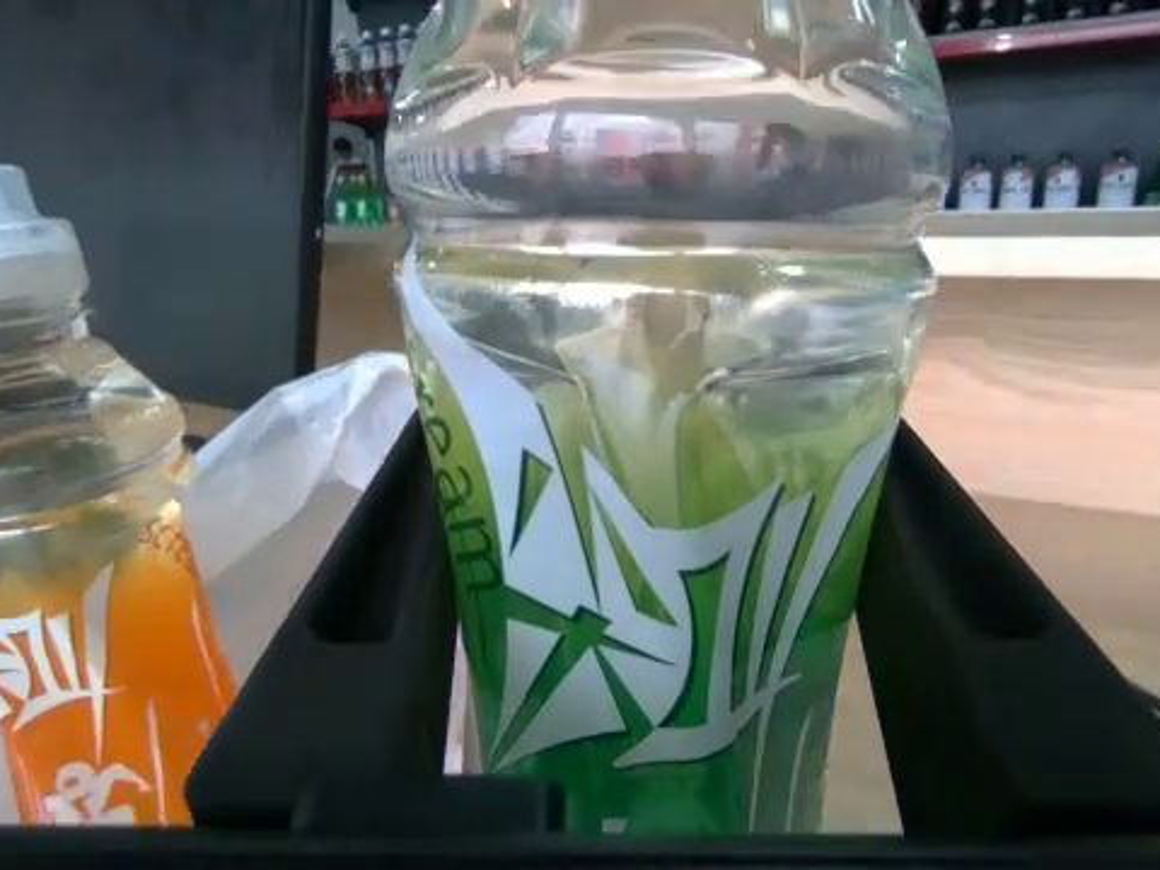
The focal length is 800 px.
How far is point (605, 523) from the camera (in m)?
0.08
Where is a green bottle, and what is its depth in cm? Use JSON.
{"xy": [658, 484], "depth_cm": 7.8}
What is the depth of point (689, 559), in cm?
8.2
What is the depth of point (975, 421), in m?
0.49
